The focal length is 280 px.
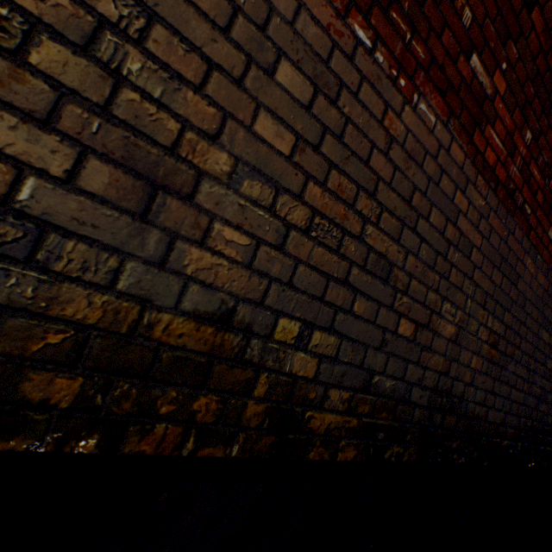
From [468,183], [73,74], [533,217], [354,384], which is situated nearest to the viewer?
[73,74]

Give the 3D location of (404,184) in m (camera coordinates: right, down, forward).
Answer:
(0.56, -0.40, 1.20)

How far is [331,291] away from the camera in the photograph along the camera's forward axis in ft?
3.32

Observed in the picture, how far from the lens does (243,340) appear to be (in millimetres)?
833

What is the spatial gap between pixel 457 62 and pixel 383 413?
1.68 metres

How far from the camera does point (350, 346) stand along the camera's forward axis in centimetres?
108

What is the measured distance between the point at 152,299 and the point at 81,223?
227 millimetres

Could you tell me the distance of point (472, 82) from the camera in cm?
141

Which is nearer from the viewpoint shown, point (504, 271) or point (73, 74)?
point (73, 74)

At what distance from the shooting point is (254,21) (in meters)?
0.79

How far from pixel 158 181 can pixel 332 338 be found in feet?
2.52

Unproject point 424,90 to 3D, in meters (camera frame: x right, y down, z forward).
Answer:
(0.66, -0.82, 1.22)

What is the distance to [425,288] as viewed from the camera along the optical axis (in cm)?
133

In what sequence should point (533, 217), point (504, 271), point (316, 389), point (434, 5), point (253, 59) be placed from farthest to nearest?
1. point (533, 217)
2. point (504, 271)
3. point (434, 5)
4. point (316, 389)
5. point (253, 59)

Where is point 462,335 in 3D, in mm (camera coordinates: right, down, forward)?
(1055, 339, 1560)

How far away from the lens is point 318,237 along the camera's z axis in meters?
0.97

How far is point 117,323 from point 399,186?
116 centimetres

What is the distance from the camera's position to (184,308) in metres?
0.73

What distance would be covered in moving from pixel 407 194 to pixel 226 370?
1.05 meters

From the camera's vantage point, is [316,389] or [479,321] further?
[479,321]

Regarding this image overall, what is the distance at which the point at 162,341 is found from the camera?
0.71 m

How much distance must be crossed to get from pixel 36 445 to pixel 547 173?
3.08 metres

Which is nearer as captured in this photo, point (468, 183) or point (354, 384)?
point (354, 384)
